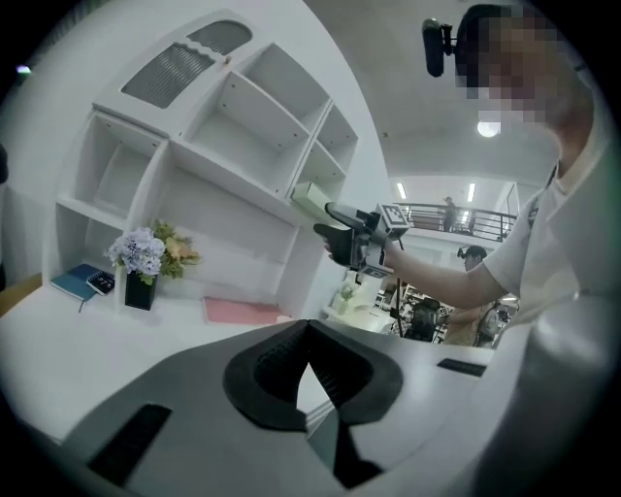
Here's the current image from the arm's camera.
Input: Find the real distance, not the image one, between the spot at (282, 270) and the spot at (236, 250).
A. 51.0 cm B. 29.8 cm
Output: B
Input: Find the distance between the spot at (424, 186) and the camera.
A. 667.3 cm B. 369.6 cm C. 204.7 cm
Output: B
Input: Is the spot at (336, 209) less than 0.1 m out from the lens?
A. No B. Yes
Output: A
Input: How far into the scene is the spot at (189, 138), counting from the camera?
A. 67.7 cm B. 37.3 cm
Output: B
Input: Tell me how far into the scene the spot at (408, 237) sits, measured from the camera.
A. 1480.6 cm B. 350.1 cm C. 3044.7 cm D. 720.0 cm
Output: B
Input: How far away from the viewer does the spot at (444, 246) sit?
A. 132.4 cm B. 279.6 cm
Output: B
